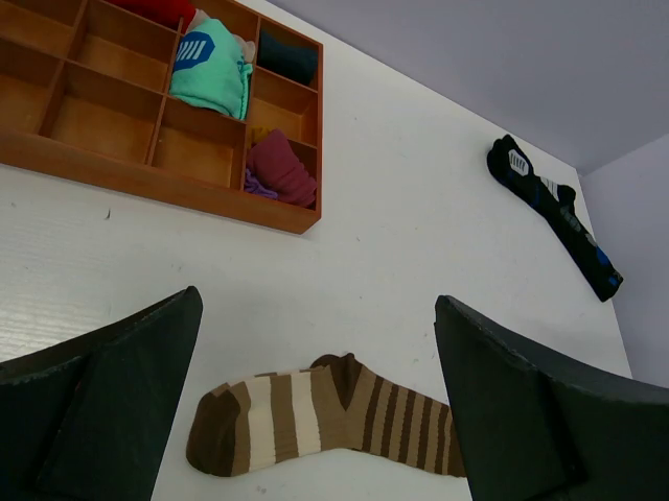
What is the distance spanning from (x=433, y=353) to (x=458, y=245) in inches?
7.07

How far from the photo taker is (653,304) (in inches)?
30.23

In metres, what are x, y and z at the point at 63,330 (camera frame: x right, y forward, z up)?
(-0.216, 0.324, -0.062)

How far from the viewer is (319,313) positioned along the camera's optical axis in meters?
0.449

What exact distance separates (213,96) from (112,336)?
354 millimetres

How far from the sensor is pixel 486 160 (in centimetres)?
73.8

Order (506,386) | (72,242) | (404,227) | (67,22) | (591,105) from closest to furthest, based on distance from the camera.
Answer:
1. (506,386)
2. (72,242)
3. (67,22)
4. (404,227)
5. (591,105)

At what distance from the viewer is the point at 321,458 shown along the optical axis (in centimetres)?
39.5

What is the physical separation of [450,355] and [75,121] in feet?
1.326

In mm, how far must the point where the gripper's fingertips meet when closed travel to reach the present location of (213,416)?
259

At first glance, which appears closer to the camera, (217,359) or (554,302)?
(217,359)

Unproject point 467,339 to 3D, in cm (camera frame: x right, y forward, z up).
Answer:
(3.8, 11.4, -2.4)

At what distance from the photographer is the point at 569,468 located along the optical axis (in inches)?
2.57

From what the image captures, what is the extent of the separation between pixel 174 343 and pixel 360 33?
0.637 meters

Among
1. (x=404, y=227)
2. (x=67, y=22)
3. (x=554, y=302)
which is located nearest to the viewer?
(x=67, y=22)

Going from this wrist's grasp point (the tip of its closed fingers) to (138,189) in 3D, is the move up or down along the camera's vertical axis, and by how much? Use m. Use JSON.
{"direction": "up", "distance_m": 0.078}

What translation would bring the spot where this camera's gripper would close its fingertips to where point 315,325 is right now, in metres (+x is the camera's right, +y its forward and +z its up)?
(-0.013, 0.292, -0.060)

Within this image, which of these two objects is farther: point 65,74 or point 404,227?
point 404,227

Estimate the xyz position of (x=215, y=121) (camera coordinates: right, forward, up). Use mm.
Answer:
(-121, 420, 136)

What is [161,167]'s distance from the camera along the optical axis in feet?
1.336

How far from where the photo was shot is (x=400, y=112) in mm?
654

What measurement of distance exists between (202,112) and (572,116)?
2.339 ft

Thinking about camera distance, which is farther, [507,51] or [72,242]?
[507,51]

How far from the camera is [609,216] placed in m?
0.879

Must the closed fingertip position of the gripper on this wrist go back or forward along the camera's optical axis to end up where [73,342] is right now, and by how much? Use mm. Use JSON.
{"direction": "back", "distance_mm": 57}

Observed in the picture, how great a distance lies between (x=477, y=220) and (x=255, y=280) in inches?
15.69

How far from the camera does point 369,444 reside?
42.2cm
